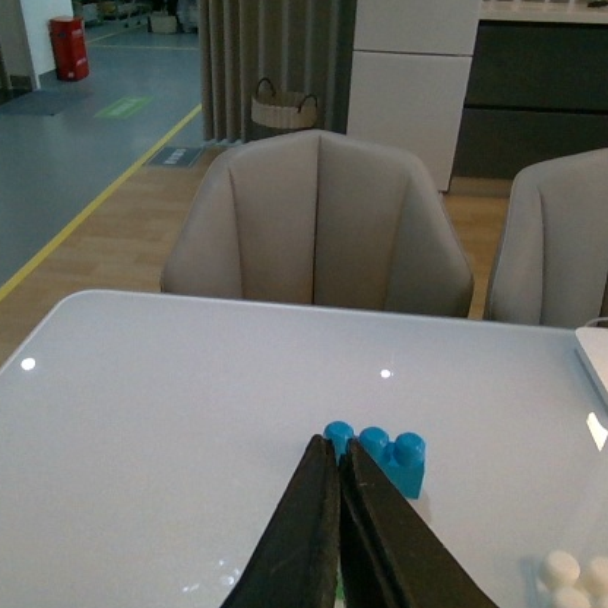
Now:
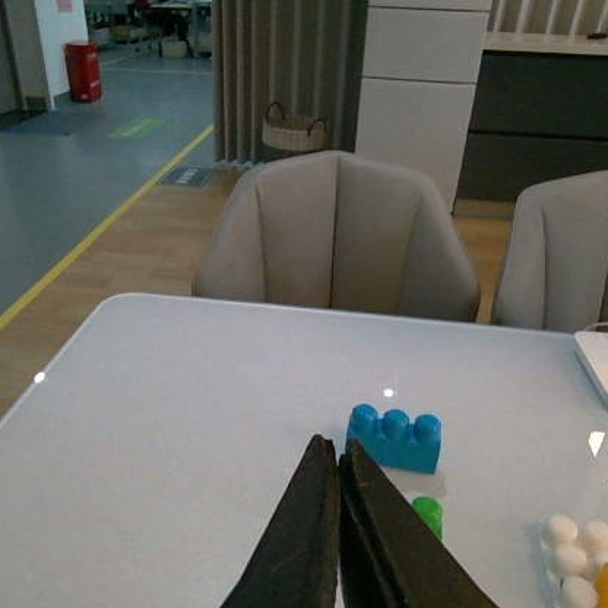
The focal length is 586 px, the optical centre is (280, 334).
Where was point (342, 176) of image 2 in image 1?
[324, 157]
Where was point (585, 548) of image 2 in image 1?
[588, 591]
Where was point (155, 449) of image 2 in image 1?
[108, 472]
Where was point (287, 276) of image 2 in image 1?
[265, 268]
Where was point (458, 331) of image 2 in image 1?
[449, 328]
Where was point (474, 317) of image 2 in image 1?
[466, 312]
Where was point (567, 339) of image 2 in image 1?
[567, 336]
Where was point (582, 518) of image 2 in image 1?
[584, 549]
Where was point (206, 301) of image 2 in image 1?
[175, 298]
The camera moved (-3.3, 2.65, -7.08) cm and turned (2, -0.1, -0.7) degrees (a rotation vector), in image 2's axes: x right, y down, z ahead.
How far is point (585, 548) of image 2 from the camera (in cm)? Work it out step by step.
In image 1: (588, 591)
Lens distortion: small
Corrected for the turn = (588, 591) rotated by (-2, 0.1, 0.7) degrees = (591, 620)
Shift in y = 620 - 548 = 72 px
Pixels from centre = 620 - 334 = 286 px
Depth = (focal length · move down - pixels from centre · move ahead) / shift = (586 · 2.65 - 286 · (-7.08)) / 72 = (1552.9 - (-2024.88)) / 72 = 3577.78 / 72 = 49.7 cm
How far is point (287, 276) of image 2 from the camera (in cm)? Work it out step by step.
In image 1: (265, 268)
Lens distortion: small
Corrected for the turn = (265, 268) rotated by (-2, 0.1, 0.7) degrees = (267, 288)
Shift in x = 267 - 287 = -20 px
Pixels from centre = 267 - 280 = -13 px
Depth = (focal length · move right - pixels from centre · move ahead) / shift = (586 · (-3.3) - (-13) · (-7.08)) / (-20) = (-1933.8 - 92.04) / (-20) = -2025.84 / (-20) = 101.3 cm
